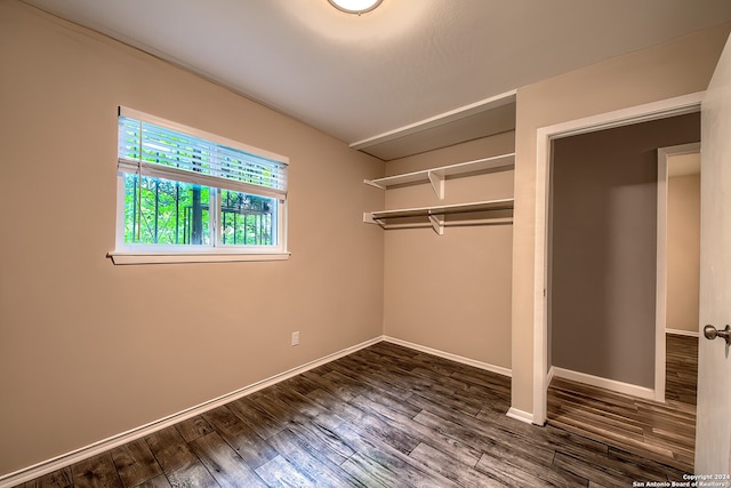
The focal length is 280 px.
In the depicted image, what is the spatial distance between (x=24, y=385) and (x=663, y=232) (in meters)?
4.38

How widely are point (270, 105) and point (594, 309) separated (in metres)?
3.50

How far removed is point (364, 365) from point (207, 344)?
154cm

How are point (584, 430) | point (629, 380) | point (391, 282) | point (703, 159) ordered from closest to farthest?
point (703, 159) → point (584, 430) → point (629, 380) → point (391, 282)

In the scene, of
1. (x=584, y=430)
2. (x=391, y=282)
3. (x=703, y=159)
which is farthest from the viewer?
(x=391, y=282)

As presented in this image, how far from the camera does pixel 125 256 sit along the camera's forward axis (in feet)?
5.61

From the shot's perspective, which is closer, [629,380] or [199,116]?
[199,116]

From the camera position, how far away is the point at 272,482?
1.47 meters

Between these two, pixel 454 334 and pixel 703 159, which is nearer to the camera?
pixel 703 159

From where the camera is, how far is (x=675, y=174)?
4.25 metres

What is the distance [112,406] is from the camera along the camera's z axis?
1.69m

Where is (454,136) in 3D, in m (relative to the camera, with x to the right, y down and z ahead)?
(0.93, -1.13, 2.95)

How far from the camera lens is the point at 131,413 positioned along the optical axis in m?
1.76

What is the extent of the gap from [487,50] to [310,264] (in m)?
2.21

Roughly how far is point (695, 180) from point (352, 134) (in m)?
5.19

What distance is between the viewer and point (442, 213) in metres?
3.13

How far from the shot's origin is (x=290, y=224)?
2637 mm

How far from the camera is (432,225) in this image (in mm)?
3270

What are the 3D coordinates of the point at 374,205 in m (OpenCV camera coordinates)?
(0.11, -0.50, 3.60)

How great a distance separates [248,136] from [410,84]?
4.47 ft

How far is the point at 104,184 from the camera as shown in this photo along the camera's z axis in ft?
5.43

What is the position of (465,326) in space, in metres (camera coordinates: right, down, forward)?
(1.08, 0.89, 3.03)

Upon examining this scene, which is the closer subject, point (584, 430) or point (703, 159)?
point (703, 159)
